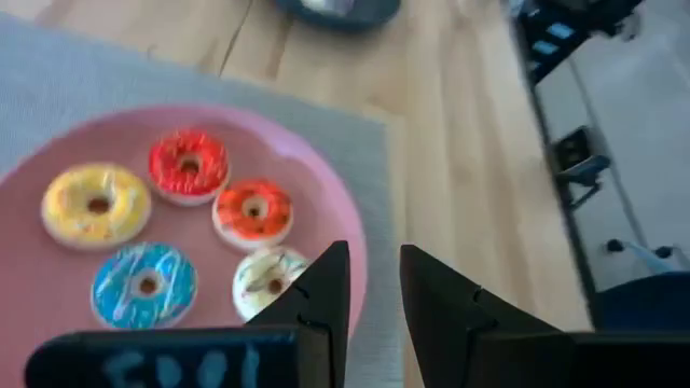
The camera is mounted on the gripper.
(1) Distance of the spot at pixel (556, 292) from camera < 18 inches? (Y/N)
Solution: Y.
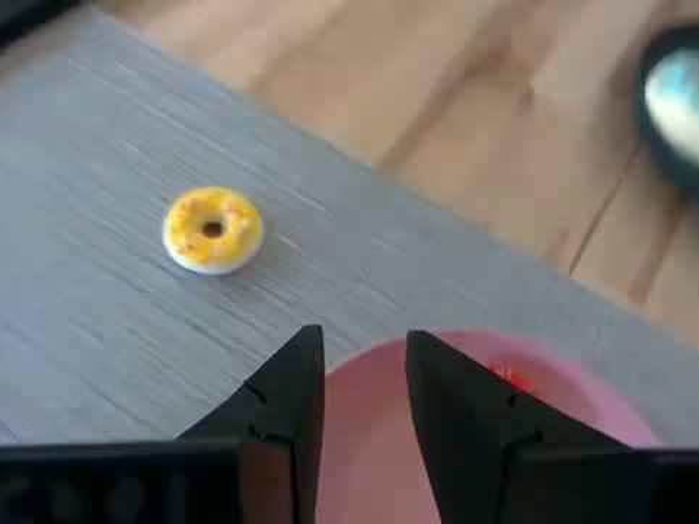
(2) Distance of the spot at pixel (290, 67) from camera < 8 inches? (Y/N)
Solution: N.
